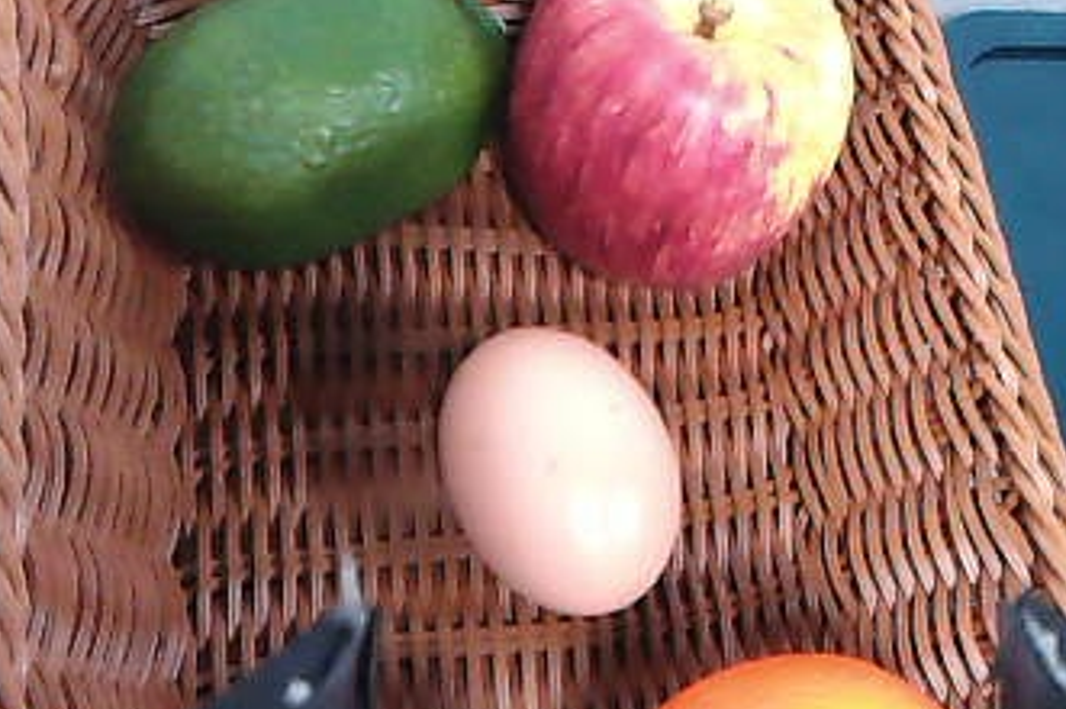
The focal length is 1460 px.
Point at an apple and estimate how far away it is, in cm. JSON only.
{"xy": [681, 95], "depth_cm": 27.8}
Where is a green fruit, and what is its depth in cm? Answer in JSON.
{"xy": [307, 104], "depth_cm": 27.2}
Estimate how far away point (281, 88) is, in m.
0.270
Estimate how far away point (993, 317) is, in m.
0.296
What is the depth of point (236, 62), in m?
0.269
